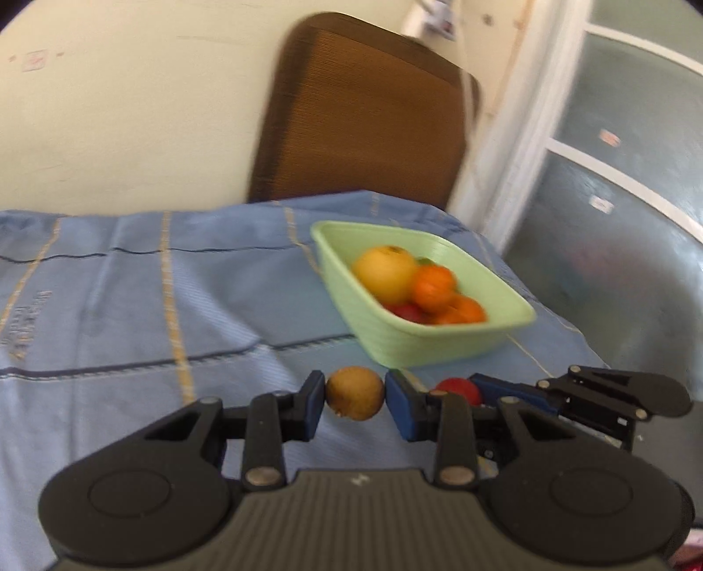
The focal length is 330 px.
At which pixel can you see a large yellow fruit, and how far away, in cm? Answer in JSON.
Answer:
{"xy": [384, 272], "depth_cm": 26.5}

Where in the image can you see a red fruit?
[459,388]

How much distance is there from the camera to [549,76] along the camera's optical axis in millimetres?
432

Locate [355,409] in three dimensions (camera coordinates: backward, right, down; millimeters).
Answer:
(-137, -2, 47)

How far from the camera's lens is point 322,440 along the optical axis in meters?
0.17

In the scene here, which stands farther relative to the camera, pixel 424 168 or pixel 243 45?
pixel 424 168

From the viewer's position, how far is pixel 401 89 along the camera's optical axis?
396 mm

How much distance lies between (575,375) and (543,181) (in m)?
0.48

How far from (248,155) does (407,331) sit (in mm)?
326

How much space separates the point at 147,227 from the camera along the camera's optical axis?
1.035 ft

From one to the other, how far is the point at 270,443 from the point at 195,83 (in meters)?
0.40

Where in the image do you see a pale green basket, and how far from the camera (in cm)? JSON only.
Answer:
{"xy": [439, 342], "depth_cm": 21.5}

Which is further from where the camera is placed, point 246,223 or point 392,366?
point 246,223

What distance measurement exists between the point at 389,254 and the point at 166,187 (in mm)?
299

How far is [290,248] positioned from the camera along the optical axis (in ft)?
1.19

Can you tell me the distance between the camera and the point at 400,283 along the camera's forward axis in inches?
10.44

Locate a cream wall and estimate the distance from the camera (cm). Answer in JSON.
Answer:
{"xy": [131, 110], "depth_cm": 26.0}

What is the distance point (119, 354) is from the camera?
167 millimetres

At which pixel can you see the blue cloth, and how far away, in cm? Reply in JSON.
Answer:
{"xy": [131, 298], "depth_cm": 21.4}

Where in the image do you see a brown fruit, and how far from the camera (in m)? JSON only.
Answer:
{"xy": [353, 393], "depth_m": 0.138}

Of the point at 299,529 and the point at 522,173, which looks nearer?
the point at 299,529

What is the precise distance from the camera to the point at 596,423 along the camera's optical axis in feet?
0.43

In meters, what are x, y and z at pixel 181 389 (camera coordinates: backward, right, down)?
(-0.167, -0.104, 0.051)
